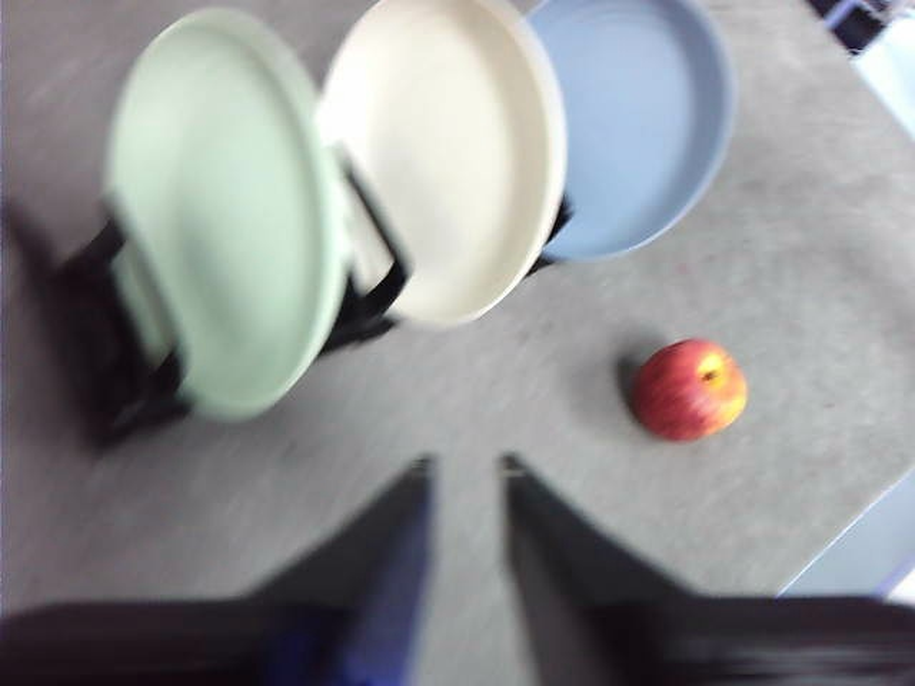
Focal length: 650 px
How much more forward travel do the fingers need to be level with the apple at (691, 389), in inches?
11.9 in
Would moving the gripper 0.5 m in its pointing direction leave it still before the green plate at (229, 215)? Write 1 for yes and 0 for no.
0
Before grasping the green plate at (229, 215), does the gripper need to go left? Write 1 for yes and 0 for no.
1
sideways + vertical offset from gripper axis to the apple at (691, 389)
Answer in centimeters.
15.7 cm to the right, then 11.9 cm down
